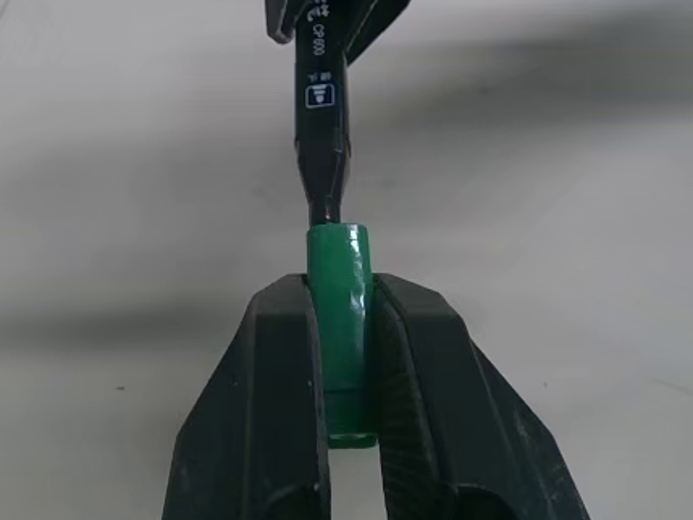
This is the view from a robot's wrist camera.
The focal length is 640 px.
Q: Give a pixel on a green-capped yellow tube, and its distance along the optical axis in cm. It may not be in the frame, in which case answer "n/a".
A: n/a
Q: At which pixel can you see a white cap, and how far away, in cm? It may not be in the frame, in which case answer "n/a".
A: n/a
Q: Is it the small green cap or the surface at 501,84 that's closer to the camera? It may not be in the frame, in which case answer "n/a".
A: The small green cap
